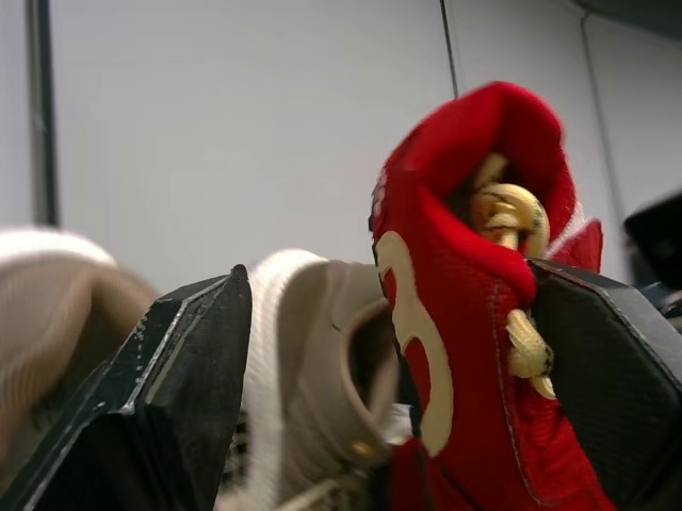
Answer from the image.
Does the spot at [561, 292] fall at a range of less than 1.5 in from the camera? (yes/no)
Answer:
no
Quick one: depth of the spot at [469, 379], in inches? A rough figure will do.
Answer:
3 in or so.
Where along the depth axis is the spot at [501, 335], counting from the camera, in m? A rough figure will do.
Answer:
0.09 m or so.
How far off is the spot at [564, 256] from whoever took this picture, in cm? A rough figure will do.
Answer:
Somewhere near 10 cm.
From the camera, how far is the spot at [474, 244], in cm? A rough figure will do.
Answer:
Estimated at 9 cm.
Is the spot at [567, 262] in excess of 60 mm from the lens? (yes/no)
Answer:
yes
